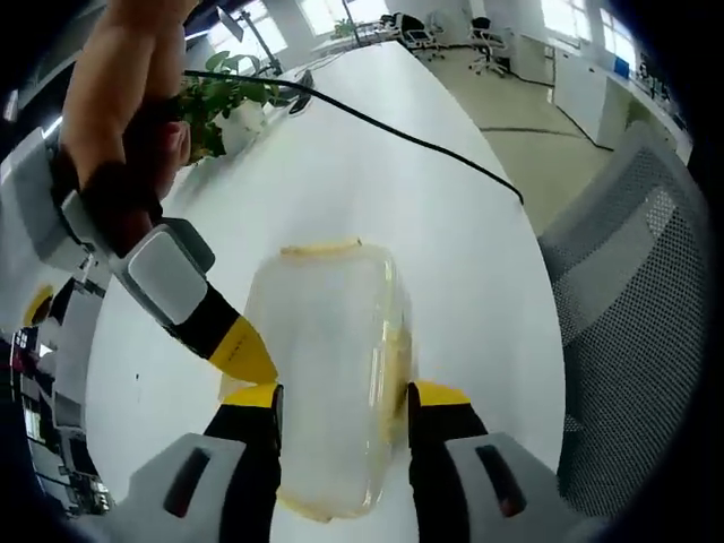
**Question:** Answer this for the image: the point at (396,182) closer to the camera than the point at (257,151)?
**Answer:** yep

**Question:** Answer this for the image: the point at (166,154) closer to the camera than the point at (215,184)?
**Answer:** yep

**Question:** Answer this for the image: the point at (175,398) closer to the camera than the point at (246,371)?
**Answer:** nope

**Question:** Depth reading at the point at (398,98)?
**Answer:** The camera is separated from the point at (398,98) by 0.412 m.

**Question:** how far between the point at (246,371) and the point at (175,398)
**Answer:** The distance from the point at (246,371) to the point at (175,398) is 0.280 m.

